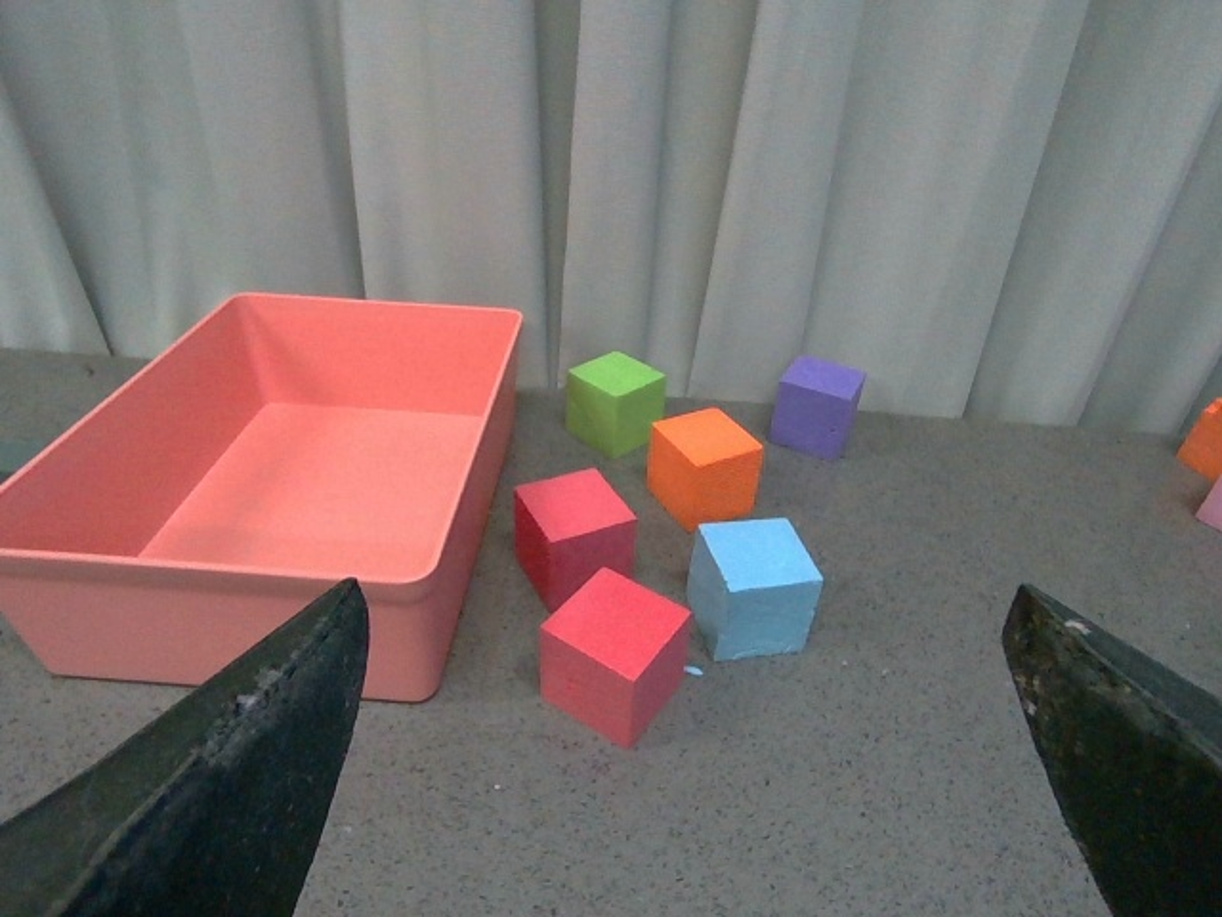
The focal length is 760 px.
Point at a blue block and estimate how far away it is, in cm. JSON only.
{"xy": [753, 574], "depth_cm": 43.6}
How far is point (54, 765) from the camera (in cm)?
37.9
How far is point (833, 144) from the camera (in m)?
0.60
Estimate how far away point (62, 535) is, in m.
0.43
